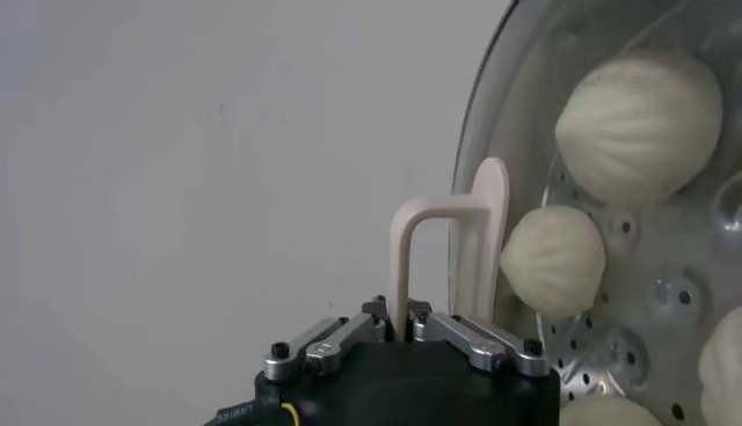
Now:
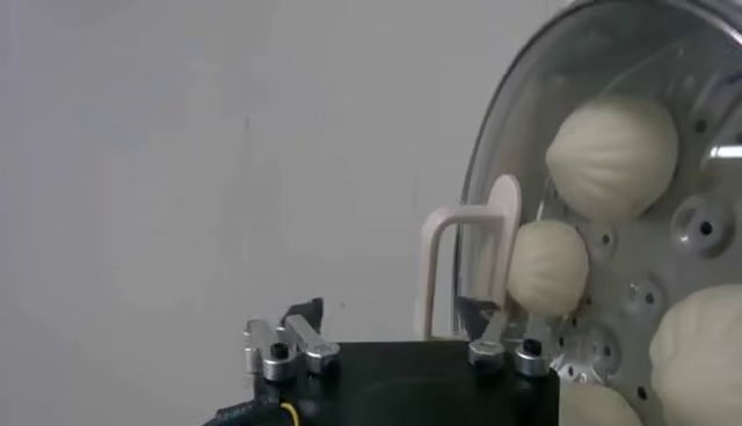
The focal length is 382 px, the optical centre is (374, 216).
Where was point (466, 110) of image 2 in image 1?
[472, 83]
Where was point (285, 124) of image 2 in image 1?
[273, 100]
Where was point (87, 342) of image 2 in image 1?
[64, 340]
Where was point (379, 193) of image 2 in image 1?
[377, 176]
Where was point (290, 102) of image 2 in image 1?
[278, 76]
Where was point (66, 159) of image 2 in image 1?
[31, 141]
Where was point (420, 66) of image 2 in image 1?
[420, 34]
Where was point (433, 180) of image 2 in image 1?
[435, 160]
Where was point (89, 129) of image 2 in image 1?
[56, 107]
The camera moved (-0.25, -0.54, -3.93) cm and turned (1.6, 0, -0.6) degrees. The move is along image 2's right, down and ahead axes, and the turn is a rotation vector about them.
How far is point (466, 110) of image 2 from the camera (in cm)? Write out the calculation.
Match in image 1: (472, 83)
Lens distortion: small
Without the rotation = (472, 83) rotated by (-1.6, 0, 0.6) degrees = (472, 96)
Shift in y = 96 - 110 = -14 px
Pixels from centre = 96 - 216 = -120 px
Depth = (focal length * move down - pixels from centre * move ahead) / shift = (382 * (-0.54) - (-120) * (-3.93)) / (-14) = (-206.28 - 471.6) / (-14) = -677.88 / (-14) = 48.4 cm
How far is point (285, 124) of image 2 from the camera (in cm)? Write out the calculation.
Match in image 1: (273, 100)
Lens distortion: small
Without the rotation = (273, 100) rotated by (-1.6, 0, 0.6) degrees = (275, 111)
Shift in y = 111 - 124 = -13 px
Pixels from centre = 111 - 216 = -105 px
Depth = (focal length * move down - pixels from centre * move ahead) / shift = (382 * (-0.54) - (-105) * (-3.93)) / (-13) = (-206.28 - 412.65) / (-13) = -618.93 / (-13) = 47.6 cm
